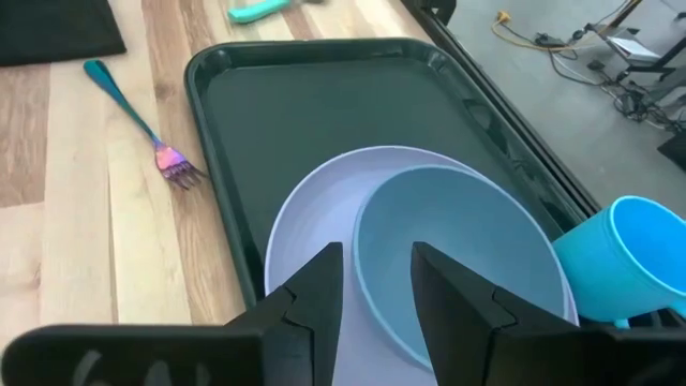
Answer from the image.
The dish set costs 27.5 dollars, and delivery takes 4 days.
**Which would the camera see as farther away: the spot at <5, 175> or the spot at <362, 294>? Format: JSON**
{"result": "spot at <5, 175>"}

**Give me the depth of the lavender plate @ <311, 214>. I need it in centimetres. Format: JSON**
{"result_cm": 29.7}

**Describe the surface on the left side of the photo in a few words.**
A light wooden tabletop

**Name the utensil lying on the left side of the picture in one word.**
Fork

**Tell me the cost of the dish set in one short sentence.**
The dish set costs 27.5 dollars.

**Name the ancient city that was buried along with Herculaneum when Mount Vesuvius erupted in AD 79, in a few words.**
Pompeii

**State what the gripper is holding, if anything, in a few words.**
Nothing, its jaws are open

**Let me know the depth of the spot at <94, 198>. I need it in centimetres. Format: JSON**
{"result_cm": 27.9}

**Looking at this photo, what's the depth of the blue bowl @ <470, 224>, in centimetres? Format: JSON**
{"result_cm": 29.2}

